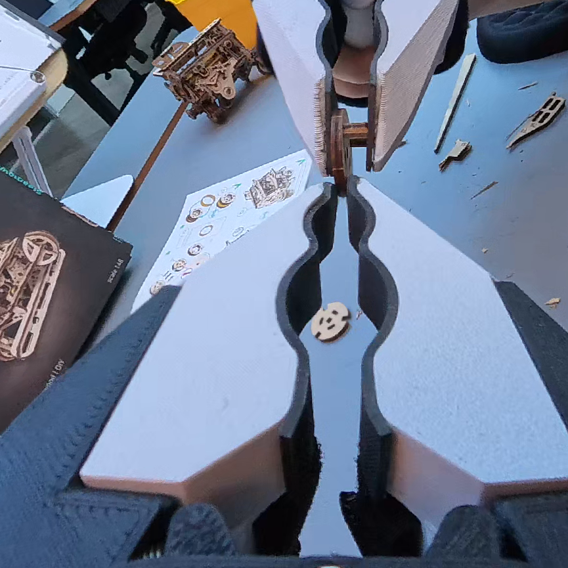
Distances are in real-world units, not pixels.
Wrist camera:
Between pixel column 41, row 505 and pixel column 525, row 486, the distance is 5.7 cm.
Between pixel column 140, row 347 and pixel column 157, row 116, the distance is 67.9 cm.
Between pixel column 260, row 134 and pixel column 54, row 44, the distance is 23.4 cm.
Measured from the camera, pixel column 157, row 116 sits behind pixel column 525, row 486 by 64.5 cm.
The range from the camera to pixel column 67, row 442 is 7.5 cm.
Seen from the camera, pixel column 260, row 134 lies at a depth of 50.3 cm.
Checking pixel column 140, row 347 against pixel column 54, row 44, the farther from the camera turns out to be pixel column 54, row 44.
